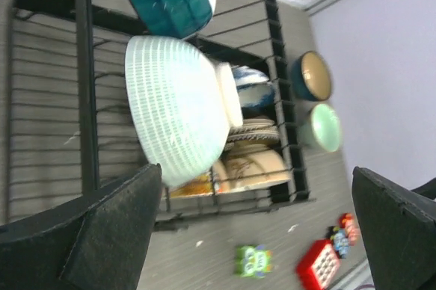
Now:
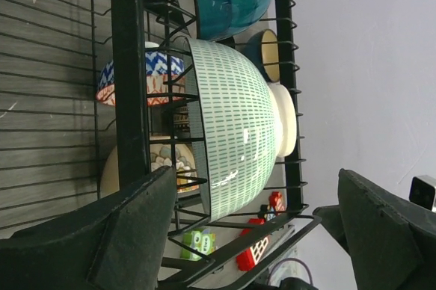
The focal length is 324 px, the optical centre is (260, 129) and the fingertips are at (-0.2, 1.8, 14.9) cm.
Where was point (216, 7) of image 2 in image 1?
[151, 6]
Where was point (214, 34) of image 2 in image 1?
[164, 31]
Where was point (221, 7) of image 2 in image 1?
[155, 6]
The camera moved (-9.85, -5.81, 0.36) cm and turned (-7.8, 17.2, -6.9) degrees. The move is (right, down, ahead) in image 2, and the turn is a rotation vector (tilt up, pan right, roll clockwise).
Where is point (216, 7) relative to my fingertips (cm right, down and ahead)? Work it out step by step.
In image 1: (151, 6)
Lens distortion: small
Corrected for the turn = (151, 6) rotated by (7.8, -17.2, 6.9) degrees = (36, -97)
Shift in x = 36 - 216 = -180 px
Pixels from centre = 36 - 260 = -224 px
Depth = (focal length * move right - pixels from centre * move ahead) / shift = (324 * (-9.85) - (-224) * 0.36) / (-180) = (-3191.4 - (-80.64)) / (-180) = -3110.76 / (-180) = 17.3 cm
Right of the camera = (x - centre x) * depth / focal length = (216 - 260) * 17.3 / 324 = -2.3 cm
Down from the camera = (y - centre y) * depth / focal length = (7 - 129) * 17.3 / 324 = -6.5 cm
From the fingertips = (right, down, depth) - fingertips = (-2.3, -6.5, 17.3) - (-0.2, 1.8, 14.9) = (-2.1, -8.3, 2.4) cm
Would the fingertips close on that exact spot? no
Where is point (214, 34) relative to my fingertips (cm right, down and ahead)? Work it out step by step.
In image 1: (164, 31)
Lens distortion: small
Corrected for the turn = (164, 31) rotated by (7.8, -17.2, 6.9) degrees = (53, -59)
Shift in x = 53 - 214 = -161 px
Pixels from centre = 53 - 260 = -207 px
Depth = (focal length * move right - pixels from centre * move ahead) / shift = (324 * (-9.85) - (-207) * 0.36) / (-161) = (-3191.4 - (-74.52)) / (-161) = -3116.88 / (-161) = 19.4 cm
Right of the camera = (x - centre x) * depth / focal length = (214 - 260) * 19.4 / 324 = -2.8 cm
Down from the camera = (y - centre y) * depth / focal length = (34 - 129) * 19.4 / 324 = -5.7 cm
From the fingertips = (right, down, depth) - fingertips = (-2.8, -5.7, 19.4) - (-0.2, 1.8, 14.9) = (-2.6, -7.5, 4.5) cm
Would the fingertips close on that exact spot? no
